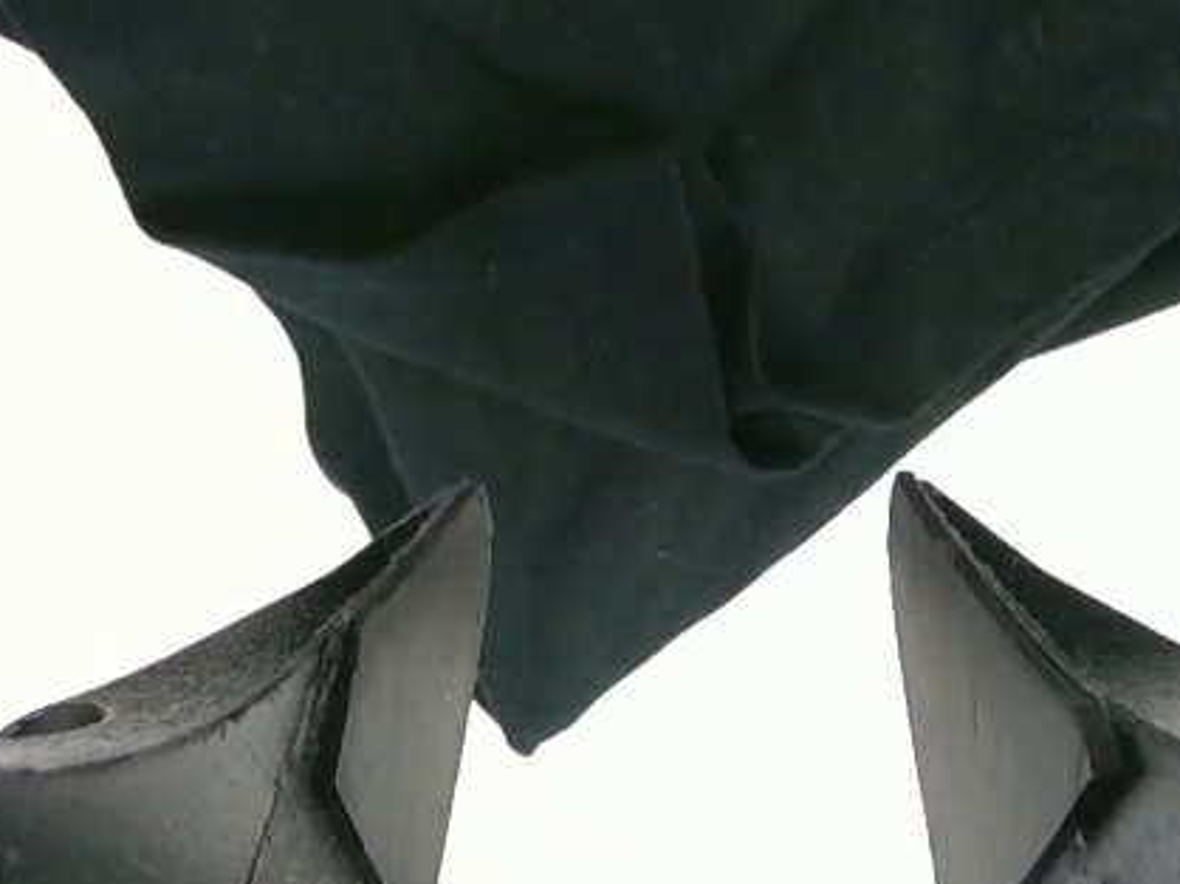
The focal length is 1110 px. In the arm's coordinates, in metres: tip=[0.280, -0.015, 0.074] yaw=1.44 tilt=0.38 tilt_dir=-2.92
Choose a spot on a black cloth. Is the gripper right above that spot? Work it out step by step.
Black cloth: at (664, 80)
Going straight down, the gripper lands at: (719, 356)
Error right in the picture ≈ -0.009 m
Error up in the picture ≈ 0.045 m
Picture right, in the arm's axes = (cos(yaw), sin(yaw)) = (cos(1.44), sin(1.44)) = (0.130, 0.991)
Picture up, in the arm's axes = (-sin(yaw), cos(yaw)) = (-0.991, 0.130)
Move = error right × picture right + error up × picture up = -0.009 × (0.130, 0.991) + 0.045 × (-0.991, 0.130) = (-0.046, -0.003) m
Goal = tip + move = (0.280, -0.015) + (-0.046, -0.003) = (0.234, -0.018) m
Length of the move = √((-0.046)² + (-0.003)²) = 0.046 m
Lined up (within 0.02 m)? 0.046 ≥ 0.02, so no
